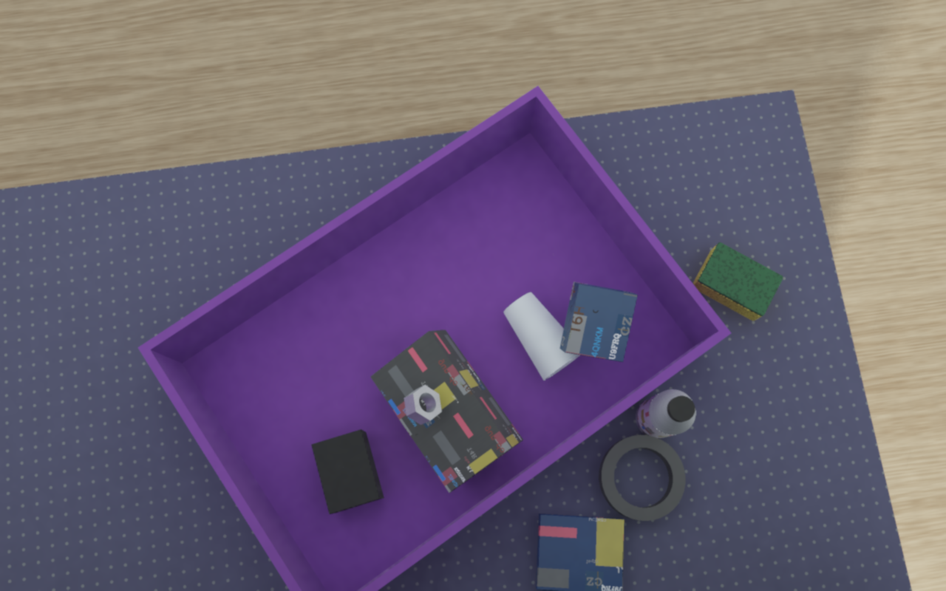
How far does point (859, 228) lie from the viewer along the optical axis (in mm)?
2015

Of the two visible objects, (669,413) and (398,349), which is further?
(398,349)

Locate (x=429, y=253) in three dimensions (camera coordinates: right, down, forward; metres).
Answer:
(-0.061, -0.058, 1.179)

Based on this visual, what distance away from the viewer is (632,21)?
2.131 m

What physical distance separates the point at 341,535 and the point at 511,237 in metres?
0.458

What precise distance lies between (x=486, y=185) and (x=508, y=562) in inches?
20.13

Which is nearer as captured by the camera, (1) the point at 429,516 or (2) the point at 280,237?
(1) the point at 429,516

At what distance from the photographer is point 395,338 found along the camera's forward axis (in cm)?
115.2

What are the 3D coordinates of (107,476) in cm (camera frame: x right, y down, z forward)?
(-47.9, 23.8, 111.4)

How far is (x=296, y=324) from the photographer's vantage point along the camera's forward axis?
115.6cm

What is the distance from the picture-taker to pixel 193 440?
3.690 ft

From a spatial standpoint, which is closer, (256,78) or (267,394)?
(267,394)

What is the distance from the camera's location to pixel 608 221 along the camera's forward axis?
3.774 feet

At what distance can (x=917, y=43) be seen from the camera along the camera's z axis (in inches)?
83.49

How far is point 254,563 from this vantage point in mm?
1091

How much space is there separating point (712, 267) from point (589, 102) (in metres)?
1.041

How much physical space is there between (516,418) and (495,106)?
113.7 cm
